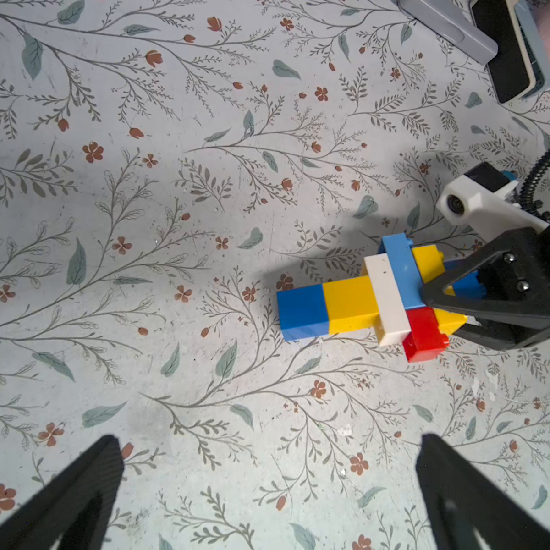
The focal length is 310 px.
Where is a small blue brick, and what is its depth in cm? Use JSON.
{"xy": [302, 310], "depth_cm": 24.7}
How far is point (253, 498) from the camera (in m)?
0.254
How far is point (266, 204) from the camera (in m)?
0.297
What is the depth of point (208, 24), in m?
0.309
